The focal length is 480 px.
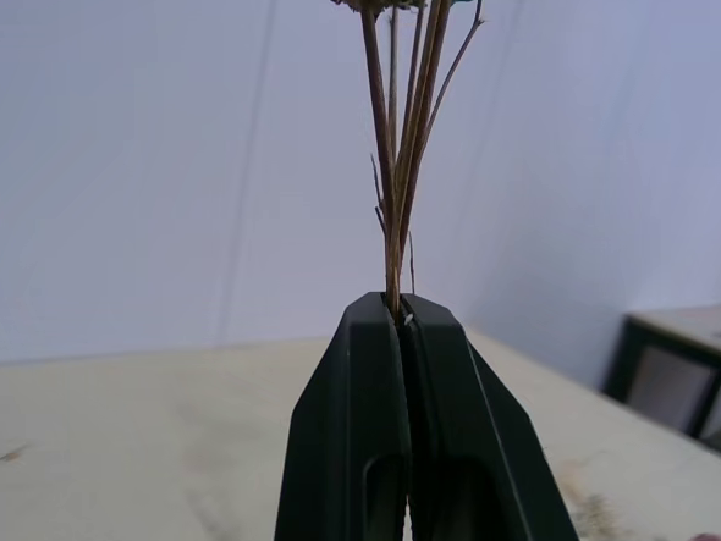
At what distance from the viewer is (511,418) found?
0.213 feet

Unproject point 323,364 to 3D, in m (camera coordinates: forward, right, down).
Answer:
(0.073, -0.006, 0.014)

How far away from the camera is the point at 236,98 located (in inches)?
21.04

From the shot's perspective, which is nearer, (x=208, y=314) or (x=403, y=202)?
(x=403, y=202)

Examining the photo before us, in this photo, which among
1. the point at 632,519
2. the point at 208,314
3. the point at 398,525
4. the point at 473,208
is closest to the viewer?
the point at 398,525

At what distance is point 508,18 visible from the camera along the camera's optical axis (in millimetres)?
709

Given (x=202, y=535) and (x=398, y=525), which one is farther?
(x=202, y=535)

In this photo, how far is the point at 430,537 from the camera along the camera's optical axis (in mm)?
64

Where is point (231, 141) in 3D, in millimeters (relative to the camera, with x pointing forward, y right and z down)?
(548, -146, -146)

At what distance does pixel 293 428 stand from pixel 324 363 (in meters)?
0.012

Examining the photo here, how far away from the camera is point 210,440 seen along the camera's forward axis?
0.409 meters

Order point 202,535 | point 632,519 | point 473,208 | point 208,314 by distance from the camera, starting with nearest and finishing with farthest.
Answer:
point 202,535
point 632,519
point 208,314
point 473,208

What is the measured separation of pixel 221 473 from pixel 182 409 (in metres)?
0.096

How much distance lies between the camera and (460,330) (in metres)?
0.076

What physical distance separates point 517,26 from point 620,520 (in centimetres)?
66.0

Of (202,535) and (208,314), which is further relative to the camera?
(208,314)

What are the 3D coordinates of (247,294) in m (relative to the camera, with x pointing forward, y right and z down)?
(0.628, -0.147, 0.032)

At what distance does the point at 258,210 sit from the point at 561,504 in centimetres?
56.8

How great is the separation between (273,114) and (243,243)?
0.520ft

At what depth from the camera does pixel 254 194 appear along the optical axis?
1.920ft

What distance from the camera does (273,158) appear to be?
58.2cm

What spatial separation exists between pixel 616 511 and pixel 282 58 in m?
0.576

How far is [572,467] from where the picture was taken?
50.8 centimetres
